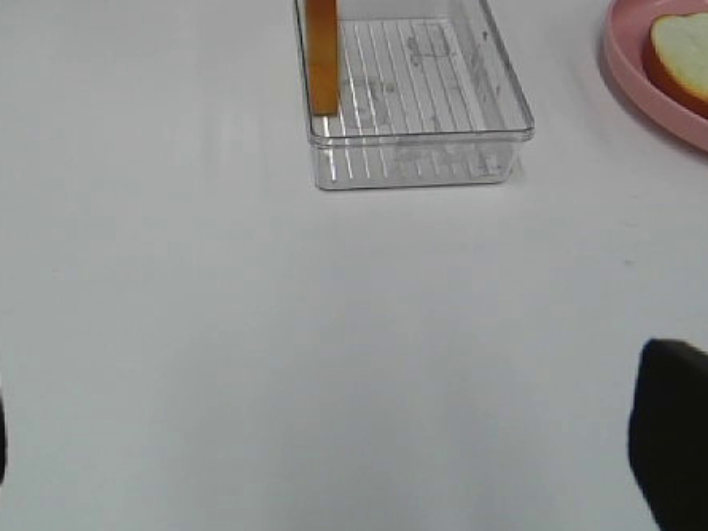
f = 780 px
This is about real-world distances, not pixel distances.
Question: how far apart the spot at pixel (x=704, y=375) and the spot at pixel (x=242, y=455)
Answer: 29.1 cm

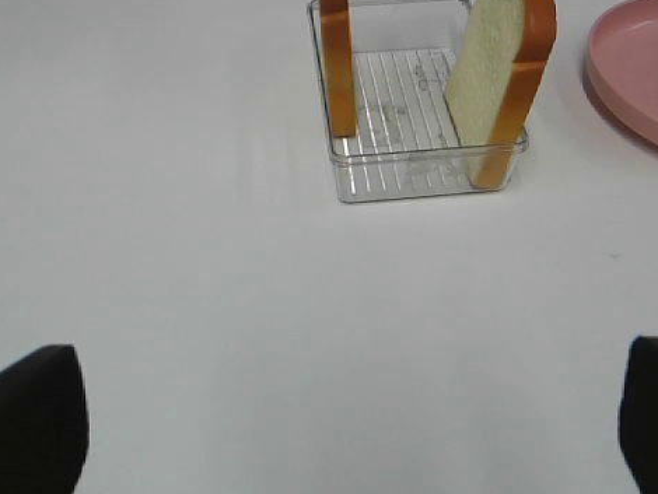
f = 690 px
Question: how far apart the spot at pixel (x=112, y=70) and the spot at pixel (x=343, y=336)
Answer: 31.2 cm

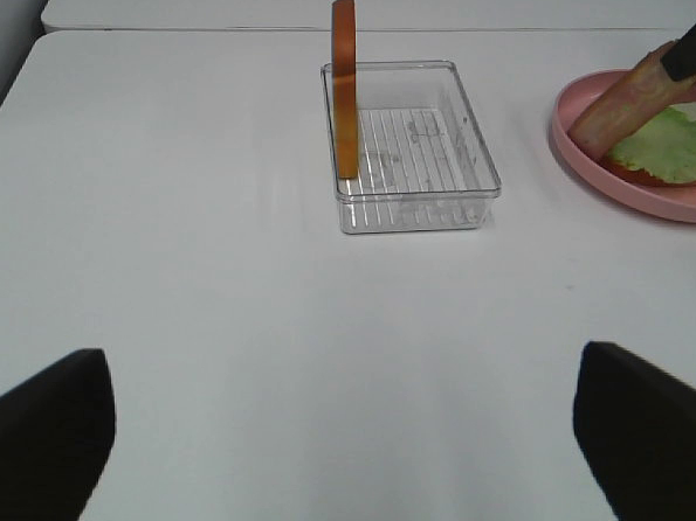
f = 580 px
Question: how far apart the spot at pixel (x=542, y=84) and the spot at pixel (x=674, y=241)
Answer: 23.4 cm

